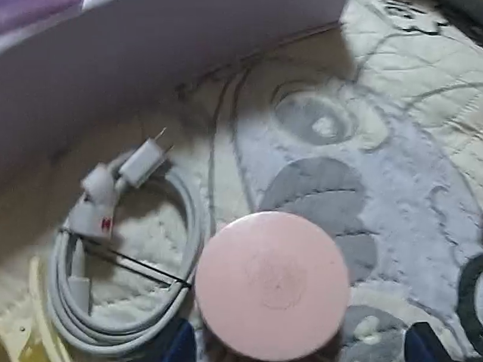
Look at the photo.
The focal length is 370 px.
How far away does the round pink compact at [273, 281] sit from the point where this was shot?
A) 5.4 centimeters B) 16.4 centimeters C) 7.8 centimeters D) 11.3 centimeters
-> D
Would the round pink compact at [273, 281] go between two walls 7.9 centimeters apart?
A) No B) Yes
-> B
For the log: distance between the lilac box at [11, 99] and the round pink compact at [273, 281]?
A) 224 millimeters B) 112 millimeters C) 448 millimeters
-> B
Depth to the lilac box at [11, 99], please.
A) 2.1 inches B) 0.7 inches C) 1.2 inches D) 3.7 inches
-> D
